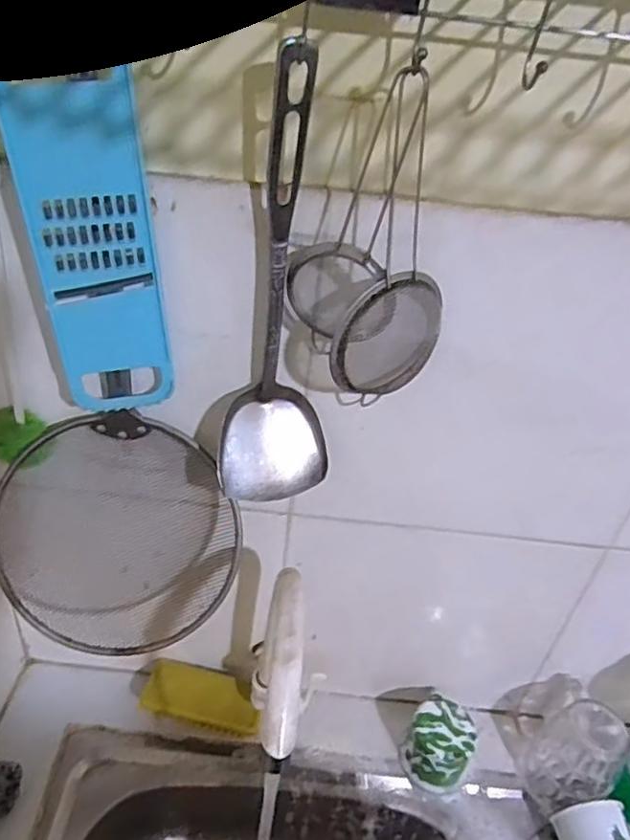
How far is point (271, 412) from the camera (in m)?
0.410
